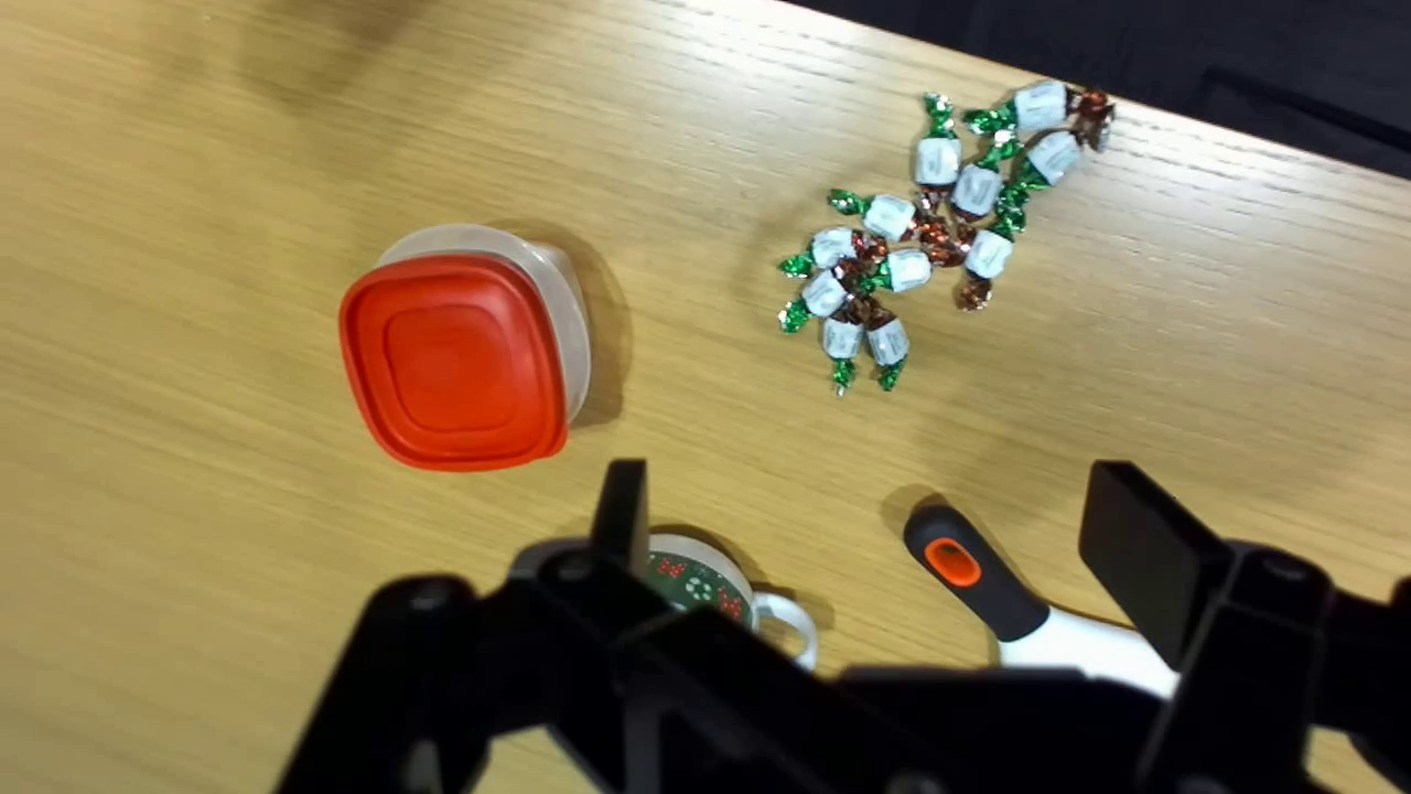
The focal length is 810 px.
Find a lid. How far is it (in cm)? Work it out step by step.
Position in the image: (455, 357)
Opposite edges: (429, 256), (475, 470)
Size in the image = √((475 − 429)² + (470 − 256)²) = 219 px
Actual size ≈ 11.5 cm
Distance = focal length × actual size / size in the image = 810 × 11.5 / 219 = 42.5 cm
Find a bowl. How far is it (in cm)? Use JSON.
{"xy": [567, 313], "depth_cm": 40.7}
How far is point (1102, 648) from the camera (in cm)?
48.5
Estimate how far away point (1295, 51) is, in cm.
102.7
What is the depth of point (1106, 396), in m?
0.441
